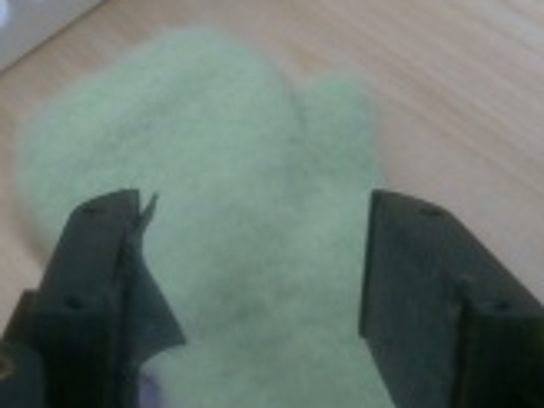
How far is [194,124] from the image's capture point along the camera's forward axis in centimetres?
18.2

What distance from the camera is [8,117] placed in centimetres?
19.1

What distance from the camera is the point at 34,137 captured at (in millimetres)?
185

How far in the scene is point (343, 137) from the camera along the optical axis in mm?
186

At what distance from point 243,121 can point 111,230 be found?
0.097 metres

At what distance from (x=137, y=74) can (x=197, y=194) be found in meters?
0.041

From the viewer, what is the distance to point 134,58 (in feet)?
0.643

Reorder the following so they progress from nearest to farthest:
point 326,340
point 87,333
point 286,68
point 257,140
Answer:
point 87,333, point 326,340, point 257,140, point 286,68

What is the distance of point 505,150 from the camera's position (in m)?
0.188

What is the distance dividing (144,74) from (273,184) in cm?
4.8

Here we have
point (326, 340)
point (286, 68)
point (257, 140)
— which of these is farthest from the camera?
point (286, 68)

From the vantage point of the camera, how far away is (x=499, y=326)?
0.245 feet

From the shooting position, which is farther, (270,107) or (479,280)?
(270,107)

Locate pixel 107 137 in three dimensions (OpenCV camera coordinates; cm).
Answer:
(-4.2, -1.7, 18.1)

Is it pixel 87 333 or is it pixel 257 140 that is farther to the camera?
pixel 257 140

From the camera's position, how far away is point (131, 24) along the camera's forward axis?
206 mm

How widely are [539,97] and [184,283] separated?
0.344 feet

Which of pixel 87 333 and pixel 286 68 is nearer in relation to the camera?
pixel 87 333

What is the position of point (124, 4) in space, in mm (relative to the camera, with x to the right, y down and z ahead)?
(-44, -59, 209)

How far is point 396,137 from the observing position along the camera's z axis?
0.190 metres

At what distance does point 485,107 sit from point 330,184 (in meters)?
0.048

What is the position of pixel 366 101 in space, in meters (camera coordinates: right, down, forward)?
(0.024, -0.027, 0.192)
